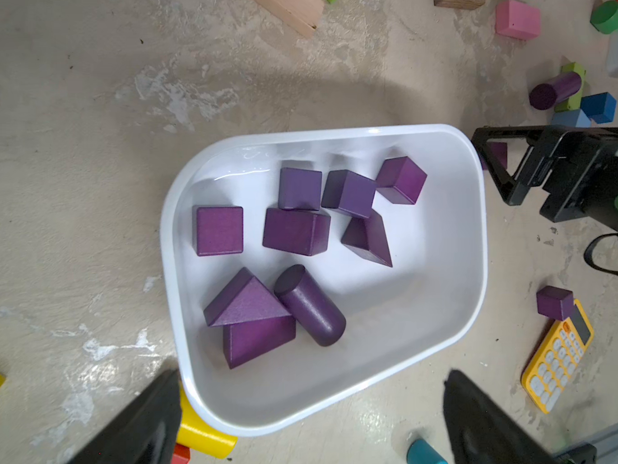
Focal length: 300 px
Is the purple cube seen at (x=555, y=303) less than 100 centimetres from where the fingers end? yes
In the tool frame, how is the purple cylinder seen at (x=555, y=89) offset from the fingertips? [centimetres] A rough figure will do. right by 28 centimetres; up by 5 centimetres; forward by 31 centimetres
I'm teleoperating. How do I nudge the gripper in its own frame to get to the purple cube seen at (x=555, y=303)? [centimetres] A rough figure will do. right by 31 centimetres; down by 19 centimetres; forward by 24 centimetres
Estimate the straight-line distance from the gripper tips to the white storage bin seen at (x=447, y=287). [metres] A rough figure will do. around 0.23 metres
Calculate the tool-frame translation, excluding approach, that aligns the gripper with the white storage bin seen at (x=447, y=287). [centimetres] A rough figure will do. right by 13 centimetres; down by 10 centimetres
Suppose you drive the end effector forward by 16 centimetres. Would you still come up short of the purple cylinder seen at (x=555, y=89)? yes
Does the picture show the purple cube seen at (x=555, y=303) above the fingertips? yes
